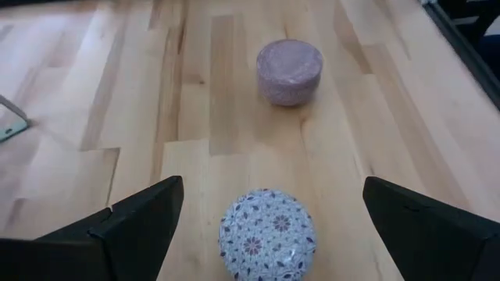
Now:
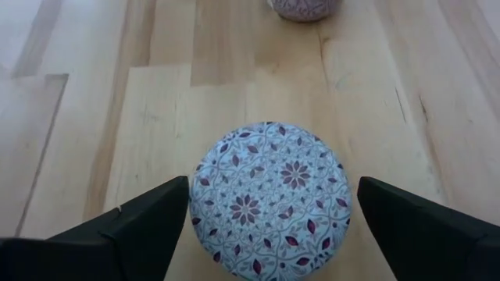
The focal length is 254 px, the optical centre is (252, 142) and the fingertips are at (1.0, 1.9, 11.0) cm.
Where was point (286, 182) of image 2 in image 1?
[276, 228]
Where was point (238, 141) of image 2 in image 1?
[246, 203]
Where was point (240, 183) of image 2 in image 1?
[248, 229]
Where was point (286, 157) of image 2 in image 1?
[275, 212]
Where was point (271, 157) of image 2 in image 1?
[267, 212]
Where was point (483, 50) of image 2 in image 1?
[411, 125]
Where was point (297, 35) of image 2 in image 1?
[283, 117]
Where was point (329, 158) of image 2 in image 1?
[302, 212]
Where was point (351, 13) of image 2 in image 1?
[321, 99]
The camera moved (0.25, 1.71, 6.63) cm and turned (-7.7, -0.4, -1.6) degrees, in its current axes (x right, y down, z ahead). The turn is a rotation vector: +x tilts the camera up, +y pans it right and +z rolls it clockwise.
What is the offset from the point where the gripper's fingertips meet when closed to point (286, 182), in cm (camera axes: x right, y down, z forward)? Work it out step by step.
Same point in image 1: (276, 228)
Lens distortion: small, but the point shifts too little to triangulate reliably
Depth by eye ~ 9.0 cm
Right of the camera = (x - centre x) * depth / focal length = (286 - 252) * 9.0 / 254 = 1.2 cm
Down from the camera = (y - centre y) * depth / focal length = (182 - 142) * 9.0 / 254 = 1.4 cm
Offset = (right, down, depth) - fingertips = (1.2, 1.4, 9.0) - (1.0, 1.9, 11.0) = (0.2, -0.5, -2.0) cm
Would closing now pinch that exact spot? maybe
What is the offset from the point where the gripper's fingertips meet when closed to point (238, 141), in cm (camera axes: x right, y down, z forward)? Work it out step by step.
Same point in image 1: (246, 203)
Lens distortion: small
Without the rotation = (246, 203) rotated by (7.7, 0.4, 1.6) degrees = (247, 168)
Disparity in y = 168 - 141 = 27 px
Pixels from centre = 168 - 142 = 26 px
Depth = (focal length * move down - pixels from centre * move ahead) / disparity = (254 * 1.71 - 26 * 6.63) / 27 = (434.34 - 172.38) / 27 = 261.96 / 27 = 9.7 cm
Right of the camera = (x - centre x) * depth / focal length = (238 - 252) * 9.7 / 254 = -0.5 cm
Down from the camera = (y - centre y) * depth / focal length = (141 - 142) * 9.7 / 254 = 0.0 cm
Offset = (right, down, depth) - fingertips = (-0.5, 0.0, 9.7) - (1.0, 1.9, 11.0) = (-1.5, -1.9, -1.3) cm
Would closing now pinch that exact spot? no
